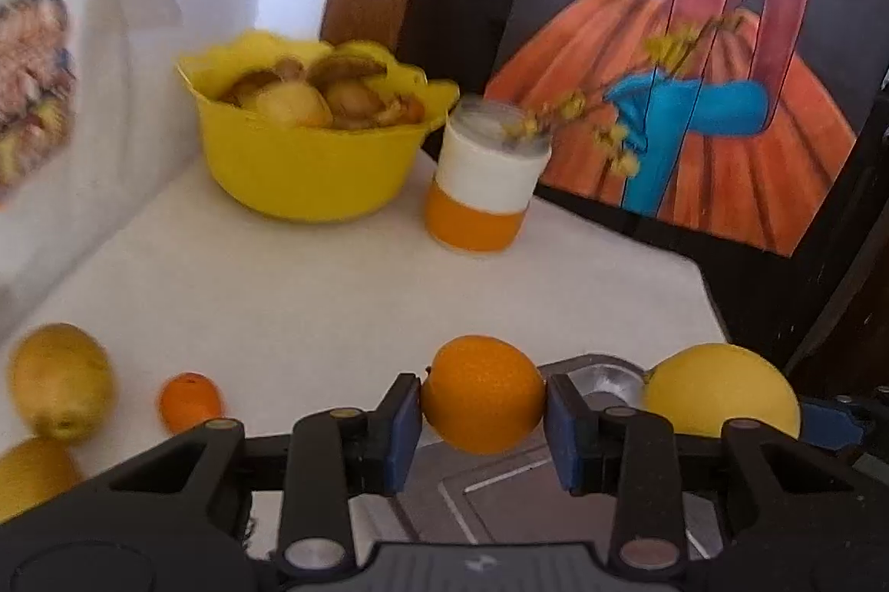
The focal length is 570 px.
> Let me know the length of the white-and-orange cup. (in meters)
0.115 m
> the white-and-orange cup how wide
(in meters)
0.073 m
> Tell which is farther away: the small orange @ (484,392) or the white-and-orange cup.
the white-and-orange cup
